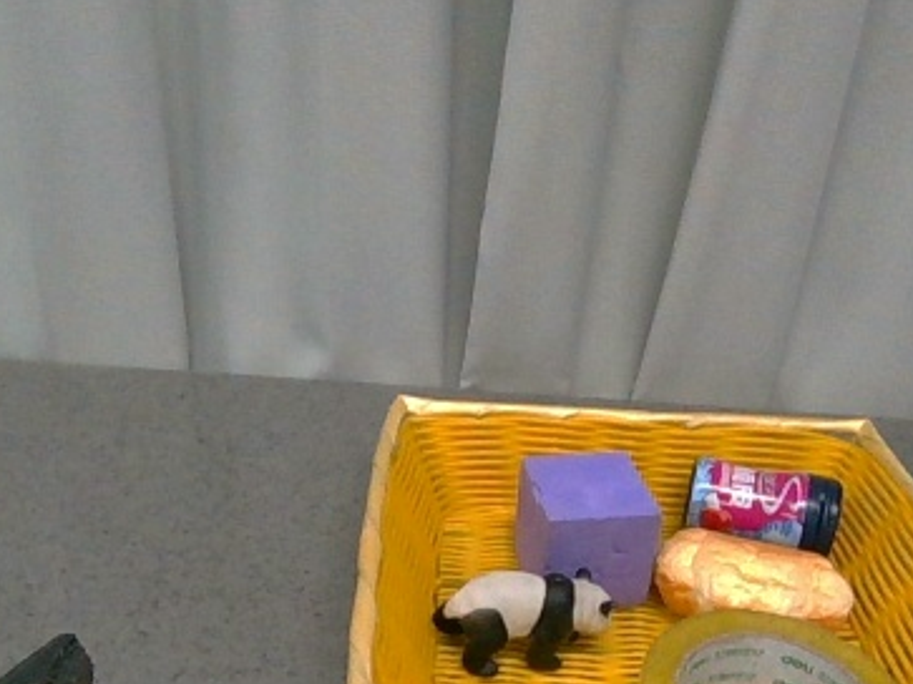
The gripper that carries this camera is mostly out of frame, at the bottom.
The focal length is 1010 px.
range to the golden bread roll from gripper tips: 16 inches
